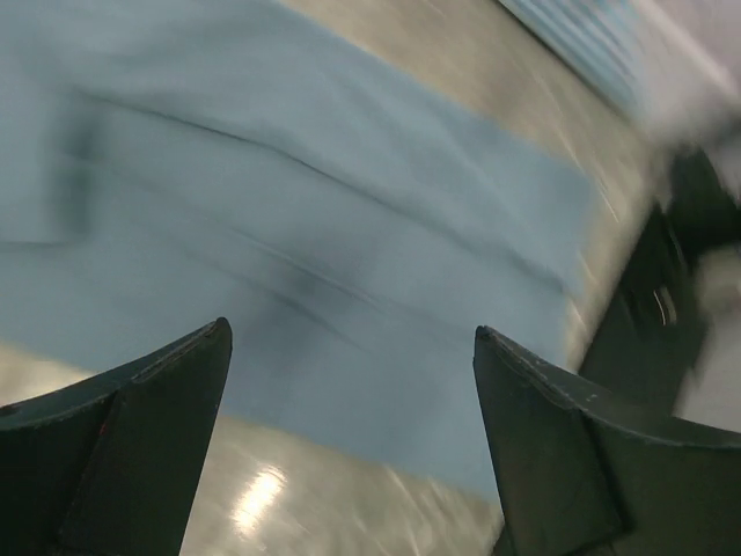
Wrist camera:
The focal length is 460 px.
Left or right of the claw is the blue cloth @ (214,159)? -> Left.
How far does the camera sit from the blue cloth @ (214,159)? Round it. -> 29 cm.
